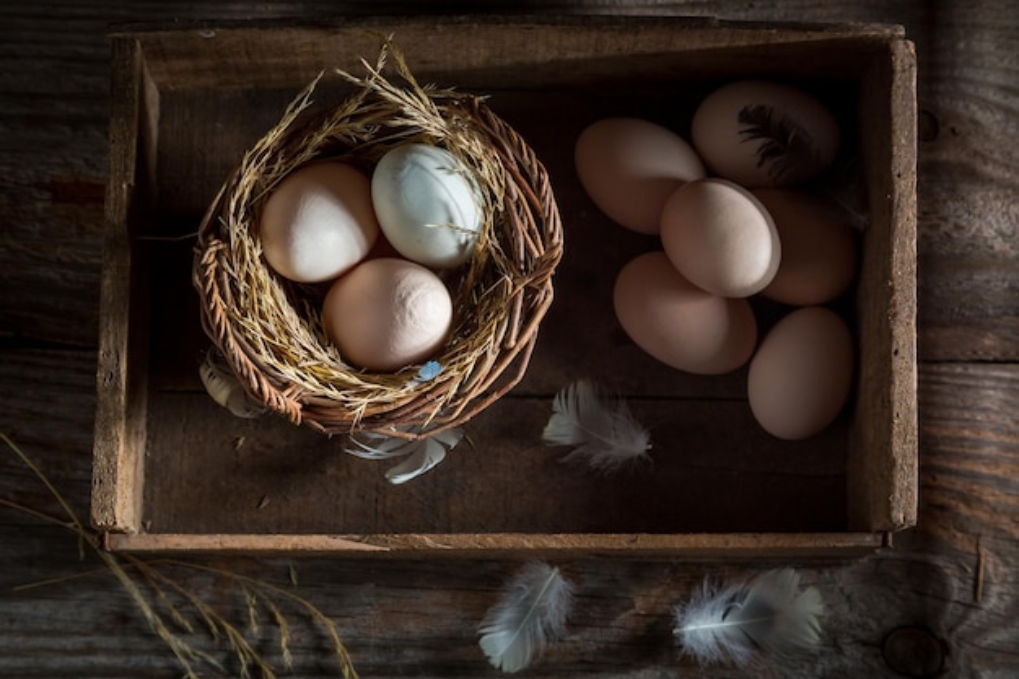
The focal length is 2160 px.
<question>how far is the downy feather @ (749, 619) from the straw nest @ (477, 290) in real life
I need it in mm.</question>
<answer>185 millimeters</answer>
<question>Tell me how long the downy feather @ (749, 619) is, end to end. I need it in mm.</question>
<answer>63 millimeters</answer>
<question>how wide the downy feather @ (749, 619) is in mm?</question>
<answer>32 millimeters</answer>
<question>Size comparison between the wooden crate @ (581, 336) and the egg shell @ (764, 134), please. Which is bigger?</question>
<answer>the wooden crate</answer>
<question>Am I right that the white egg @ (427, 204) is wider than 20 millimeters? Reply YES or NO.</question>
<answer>YES</answer>
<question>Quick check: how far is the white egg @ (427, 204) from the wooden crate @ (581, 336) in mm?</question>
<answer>103 millimeters</answer>
